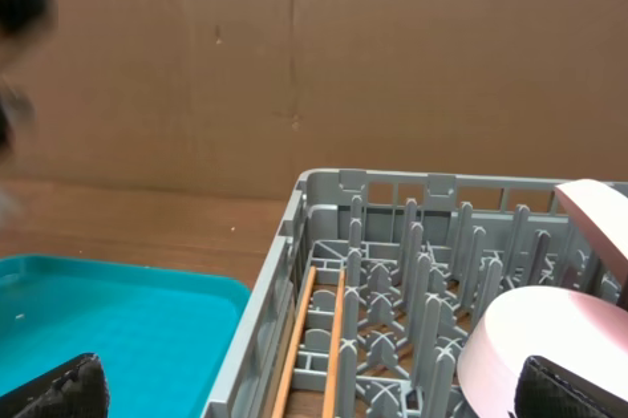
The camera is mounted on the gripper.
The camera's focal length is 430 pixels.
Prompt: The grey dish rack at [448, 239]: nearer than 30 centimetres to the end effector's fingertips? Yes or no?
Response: no

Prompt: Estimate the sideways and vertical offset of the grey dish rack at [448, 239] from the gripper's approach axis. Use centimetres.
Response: Move 15.1 centimetres to the right and 14.7 centimetres down.

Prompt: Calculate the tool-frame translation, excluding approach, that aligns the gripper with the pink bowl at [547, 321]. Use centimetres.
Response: In the gripper's own frame, pointing the fingers straight at the pink bowl at [547, 321] calls for a shift of 14.0 centimetres to the right and 8.8 centimetres down.

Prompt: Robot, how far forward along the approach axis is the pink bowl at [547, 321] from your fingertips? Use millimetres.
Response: About 134 millimetres along the axis.

